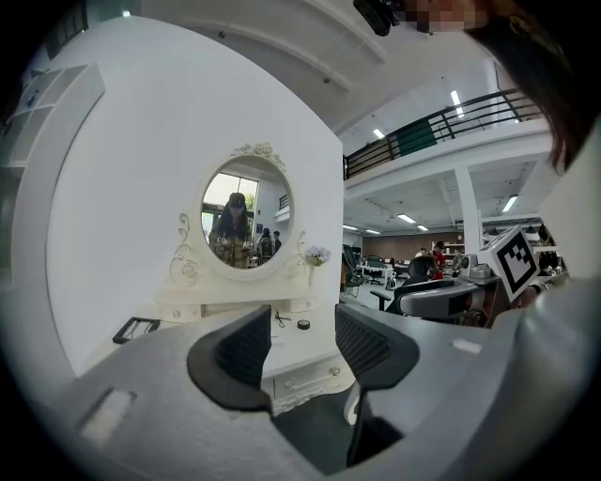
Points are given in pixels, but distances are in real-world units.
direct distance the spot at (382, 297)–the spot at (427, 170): 221.9 cm
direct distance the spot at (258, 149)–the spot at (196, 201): 40.5 cm
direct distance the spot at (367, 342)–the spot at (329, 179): 106.2 cm
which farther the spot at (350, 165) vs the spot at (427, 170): the spot at (350, 165)
